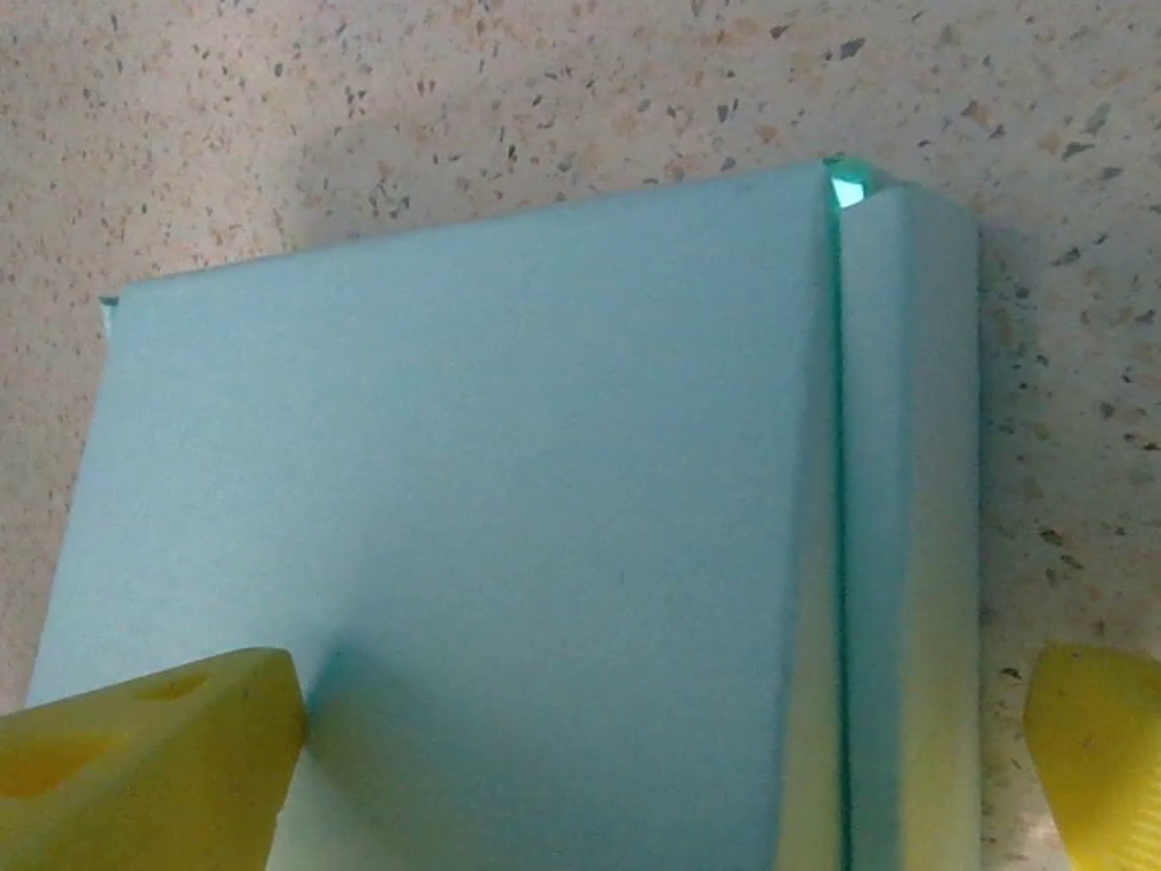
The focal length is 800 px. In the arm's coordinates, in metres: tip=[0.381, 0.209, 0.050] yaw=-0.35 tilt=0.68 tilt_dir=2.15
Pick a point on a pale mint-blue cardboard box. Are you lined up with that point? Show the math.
Pale mint-blue cardboard box: at (588, 495)
Where the gripper would land if lowered vertically: (663, 687)
Gap right in the image ≈ -0.004 m
Gap up in the image ≈ 0.024 m
Image right, in the arm's axes = (cos(yaw), sin(yaw)) = (cos(-0.35), sin(-0.35)) = (0.939, -0.343)
Image up, in the arm's axes = (-sin(yaw), cos(yaw)) = (0.343, 0.939)
Move = gap right · image right + gap up · image up = -0.004 · (0.939, -0.343) + 0.024 · (0.343, 0.939) = (0.004, 0.024) m
Goal = tip + move = (0.381, 0.209) + (0.004, 0.024) = (0.385, 0.233) m
Distance to move = √(0.004² + 0.024²) = 0.024 m
Lined up (within 0.02 m)? 0.024 ≥ 0.02, so no
